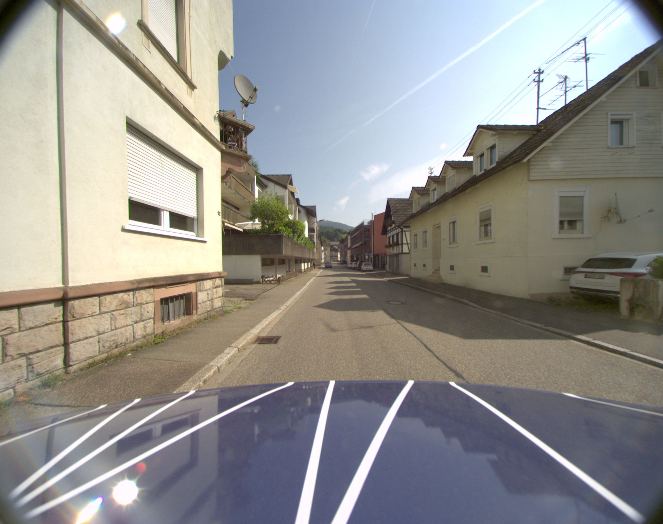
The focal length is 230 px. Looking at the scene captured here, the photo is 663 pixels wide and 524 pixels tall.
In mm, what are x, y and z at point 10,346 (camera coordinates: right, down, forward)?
(-3277, 833, 2367)

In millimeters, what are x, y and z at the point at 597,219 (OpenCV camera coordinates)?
(9577, -1640, 8413)

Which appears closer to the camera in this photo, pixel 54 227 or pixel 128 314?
pixel 54 227

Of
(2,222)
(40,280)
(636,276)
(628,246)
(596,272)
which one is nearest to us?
(2,222)

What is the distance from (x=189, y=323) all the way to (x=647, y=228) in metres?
15.1

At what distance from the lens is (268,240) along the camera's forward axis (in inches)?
597

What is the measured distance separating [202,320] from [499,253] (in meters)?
11.3

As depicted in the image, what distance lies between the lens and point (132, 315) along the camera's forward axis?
369 centimetres

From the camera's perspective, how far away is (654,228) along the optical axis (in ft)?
27.6

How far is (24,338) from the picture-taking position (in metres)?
2.45

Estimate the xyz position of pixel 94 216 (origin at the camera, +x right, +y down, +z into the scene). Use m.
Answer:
(-3.27, -0.65, 3.19)

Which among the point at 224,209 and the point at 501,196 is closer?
the point at 501,196

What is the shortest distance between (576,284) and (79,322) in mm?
11797

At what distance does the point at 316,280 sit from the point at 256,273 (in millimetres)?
7220

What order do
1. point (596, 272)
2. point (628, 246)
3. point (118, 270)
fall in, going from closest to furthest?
point (118, 270) → point (596, 272) → point (628, 246)

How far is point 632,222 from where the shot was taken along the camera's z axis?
331 inches

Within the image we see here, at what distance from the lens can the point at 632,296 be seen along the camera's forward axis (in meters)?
5.55

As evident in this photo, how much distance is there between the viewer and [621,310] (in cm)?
570

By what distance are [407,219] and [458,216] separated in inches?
327

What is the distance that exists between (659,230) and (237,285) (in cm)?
1947

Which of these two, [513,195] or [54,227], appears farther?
[513,195]

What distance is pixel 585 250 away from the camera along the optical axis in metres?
8.44

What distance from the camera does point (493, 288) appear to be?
34.0 ft
